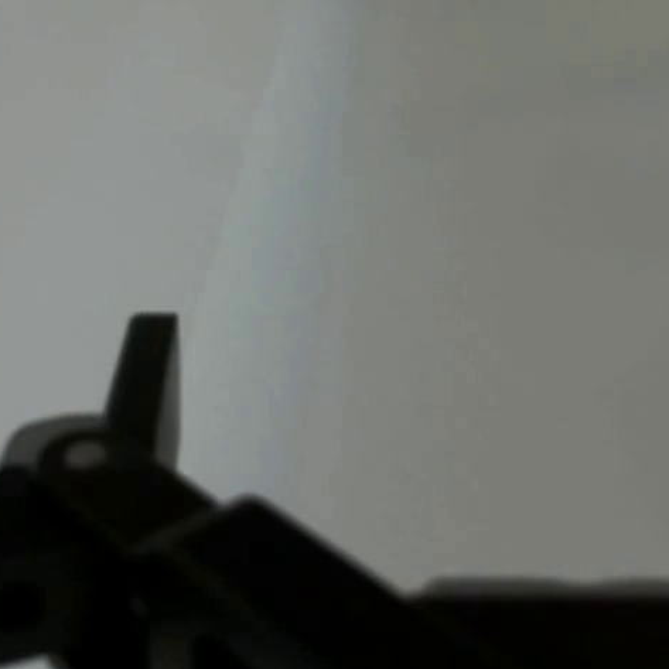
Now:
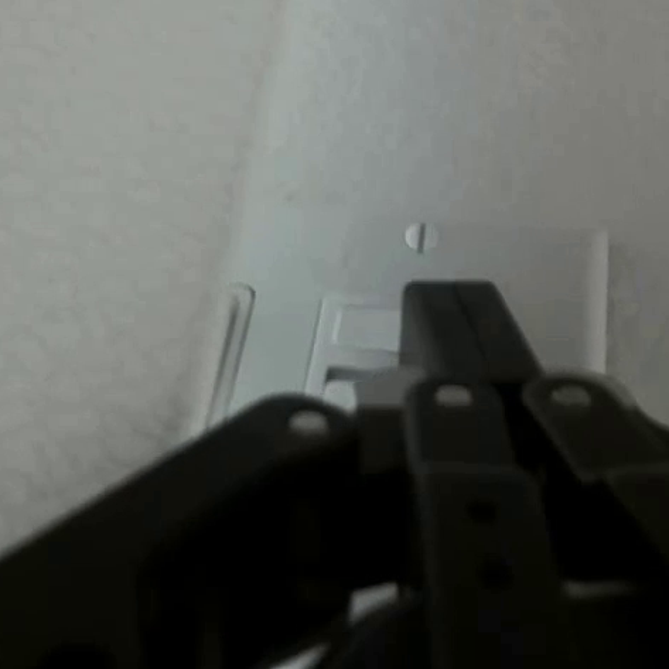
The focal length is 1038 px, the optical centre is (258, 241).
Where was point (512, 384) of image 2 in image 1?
on the gripper
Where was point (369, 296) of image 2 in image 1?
out of view
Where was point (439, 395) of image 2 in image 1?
on the gripper
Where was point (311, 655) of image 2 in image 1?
on the gripper
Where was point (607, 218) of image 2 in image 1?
out of view
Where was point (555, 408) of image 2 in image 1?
on the gripper
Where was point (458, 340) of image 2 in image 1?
on the gripper
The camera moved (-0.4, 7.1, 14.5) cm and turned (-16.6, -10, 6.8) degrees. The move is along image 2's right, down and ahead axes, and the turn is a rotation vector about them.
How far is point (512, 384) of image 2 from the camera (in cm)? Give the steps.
In image 1: it moves with the camera, so can't triangulate
Depth by eye ≈ 13.4 cm
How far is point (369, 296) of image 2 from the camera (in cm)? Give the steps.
In image 1: out of view, so can't triangulate
Depth by eye ≈ 19.4 cm
